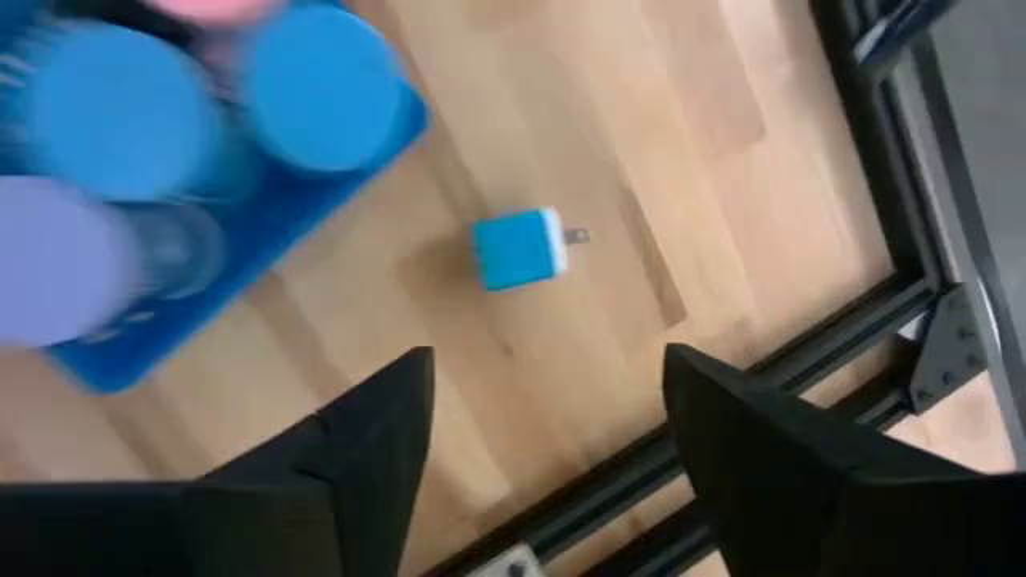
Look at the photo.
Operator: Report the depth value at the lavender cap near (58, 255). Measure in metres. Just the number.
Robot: 0.139
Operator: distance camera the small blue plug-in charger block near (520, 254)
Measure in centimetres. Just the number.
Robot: 24.6
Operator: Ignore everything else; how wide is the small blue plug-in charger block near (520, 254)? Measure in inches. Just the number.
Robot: 1.3
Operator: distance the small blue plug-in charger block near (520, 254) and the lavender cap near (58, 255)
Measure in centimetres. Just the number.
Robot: 16.5
